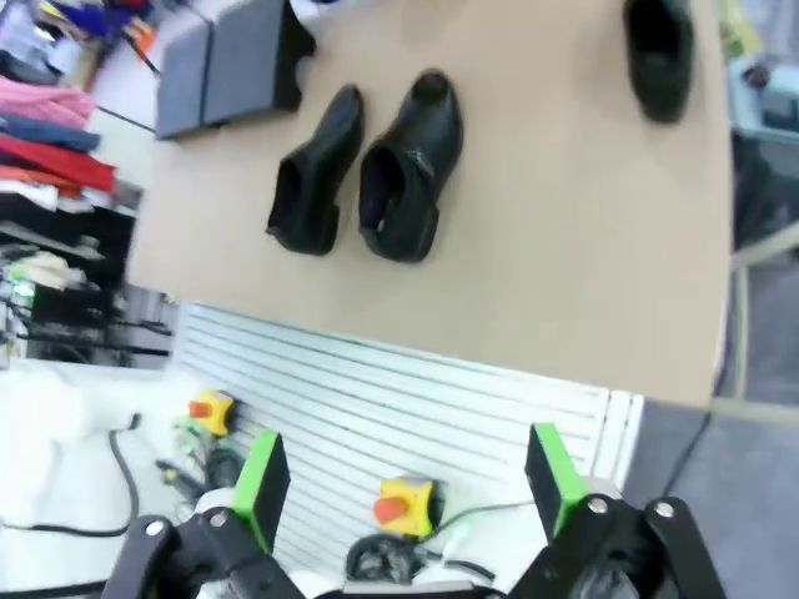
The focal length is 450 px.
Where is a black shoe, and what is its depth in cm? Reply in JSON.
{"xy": [406, 167], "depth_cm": 49.5}
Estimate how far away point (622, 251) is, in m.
0.440
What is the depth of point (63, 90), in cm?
150.0
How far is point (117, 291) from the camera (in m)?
2.830
